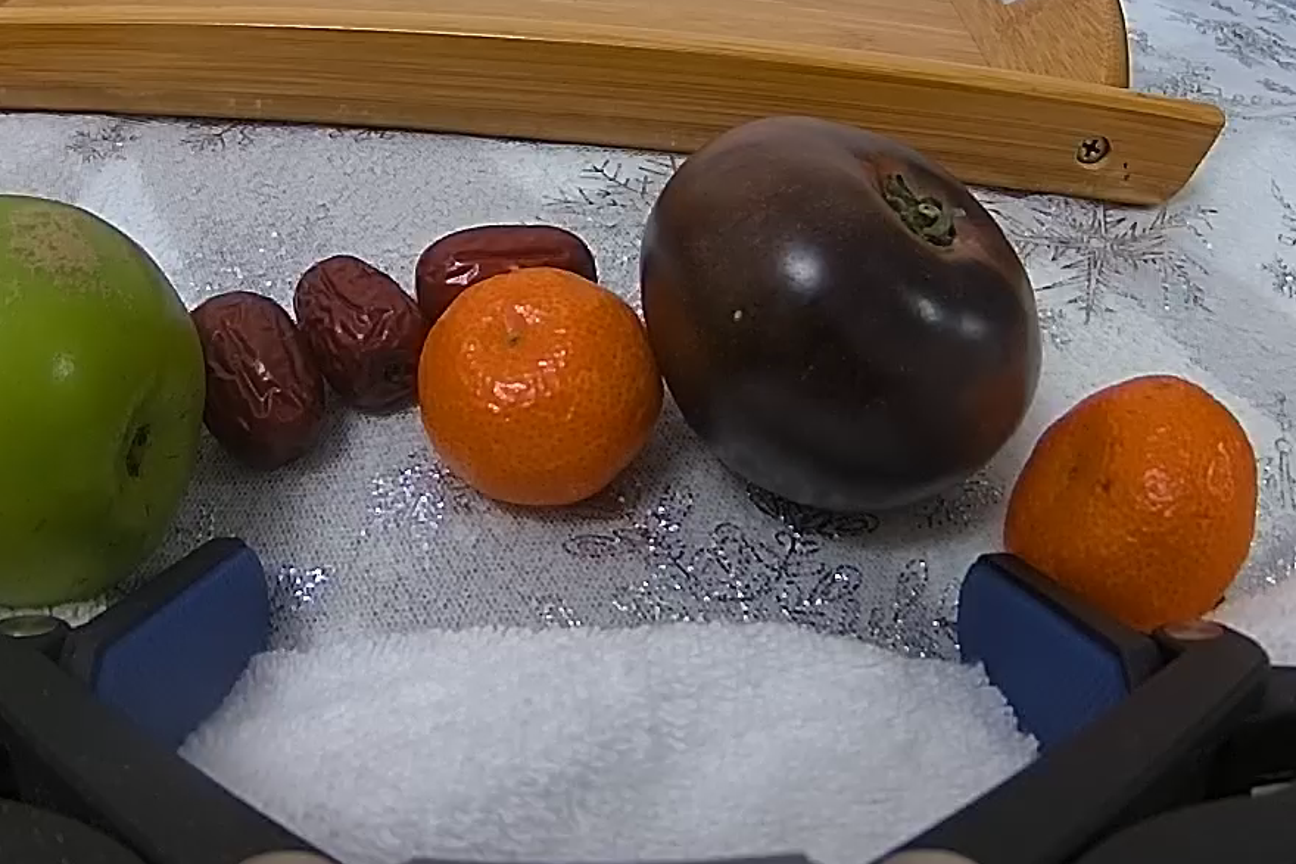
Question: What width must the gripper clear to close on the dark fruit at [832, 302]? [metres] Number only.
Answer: 0.056

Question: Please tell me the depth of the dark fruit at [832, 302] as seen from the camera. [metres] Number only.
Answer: 0.146

